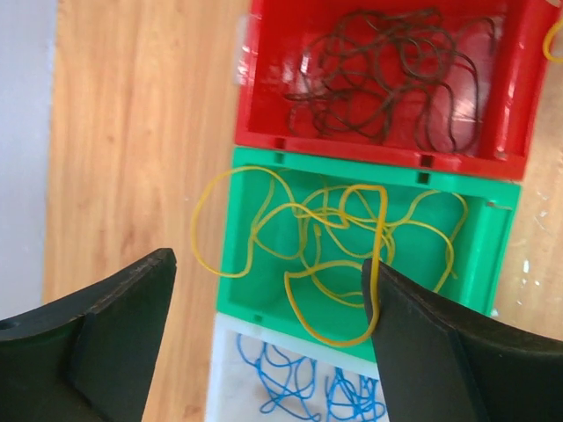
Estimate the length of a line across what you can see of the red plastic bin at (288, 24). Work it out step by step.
True span ~ 18.3 cm
Edge pixels: (242, 53), (540, 92)
Span in the image = sqrt((540 - 242)**2 + (92 - 53)**2) = 301 px
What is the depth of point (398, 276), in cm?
11.8
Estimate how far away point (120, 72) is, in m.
0.391
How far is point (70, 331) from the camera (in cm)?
7.4
